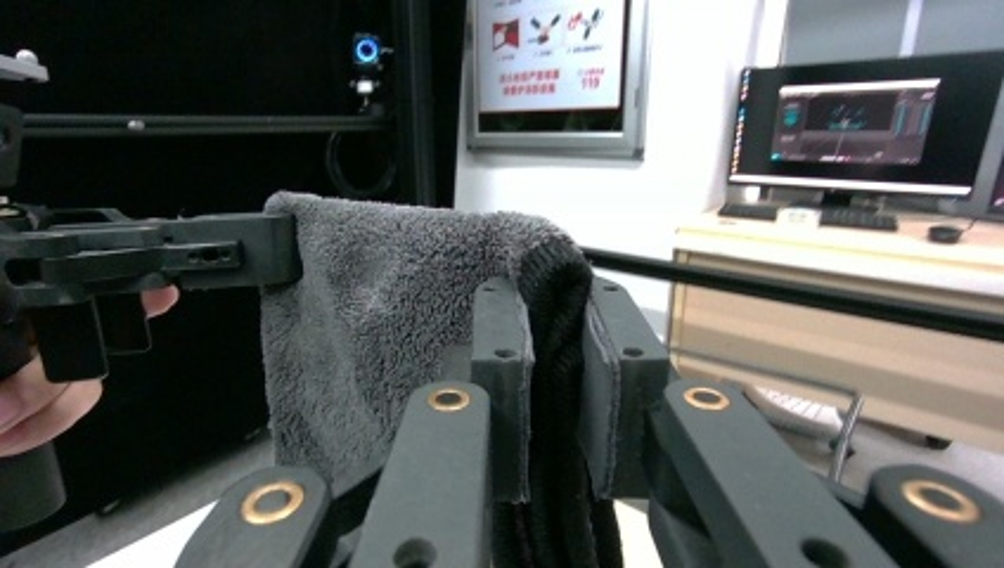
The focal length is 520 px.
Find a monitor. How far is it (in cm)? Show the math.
Pixel: (863, 126)
Edge pixels: (863, 62), (871, 192)
Size in pixels = sqrt((871 - 863)^2 + (192 - 62)^2) = 130 px
True size ≈ 35.5 cm
Distance from the camera = focal length * true size / size in pixels = 520 * 35.5 / 130 = 142.0 cm
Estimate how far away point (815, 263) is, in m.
1.189
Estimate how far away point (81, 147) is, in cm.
104.5
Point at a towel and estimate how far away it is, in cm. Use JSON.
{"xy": [363, 325], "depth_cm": 14.2}
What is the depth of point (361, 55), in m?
1.440
